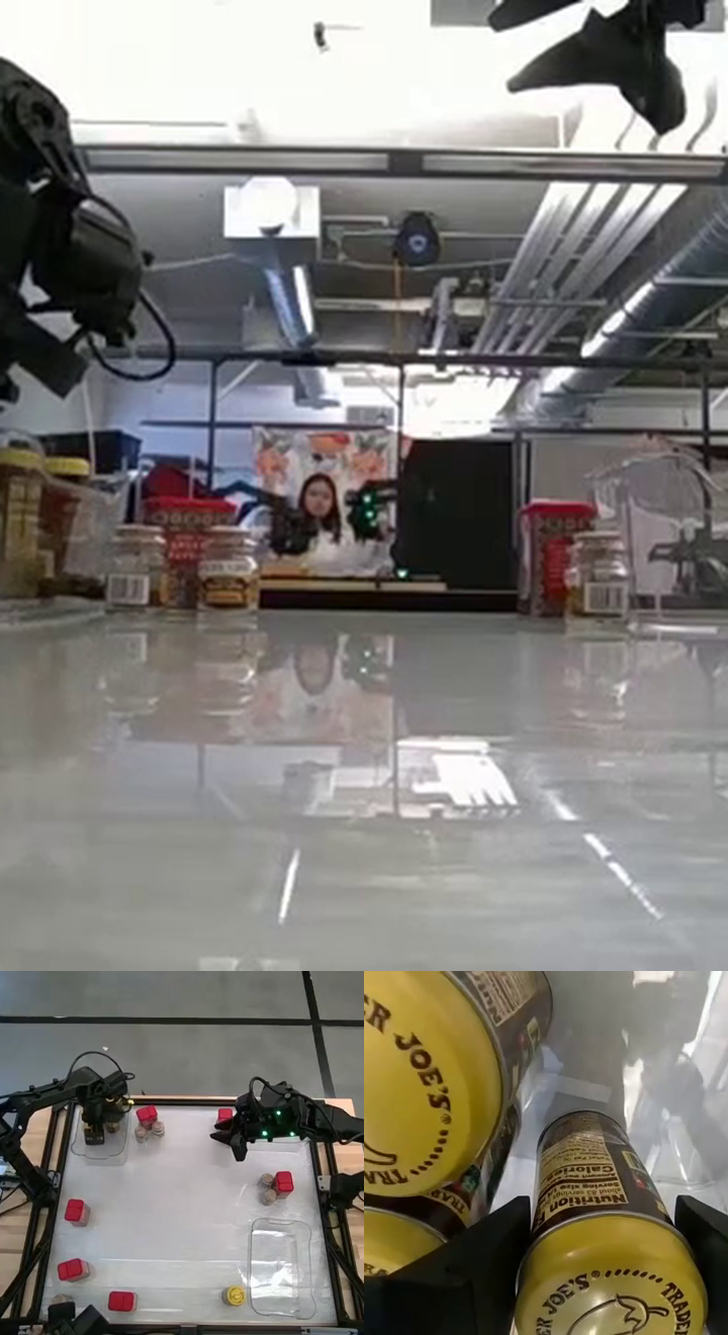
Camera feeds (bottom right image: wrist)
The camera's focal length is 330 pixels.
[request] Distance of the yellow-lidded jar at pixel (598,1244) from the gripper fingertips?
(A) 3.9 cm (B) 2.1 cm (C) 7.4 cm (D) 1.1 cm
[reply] A
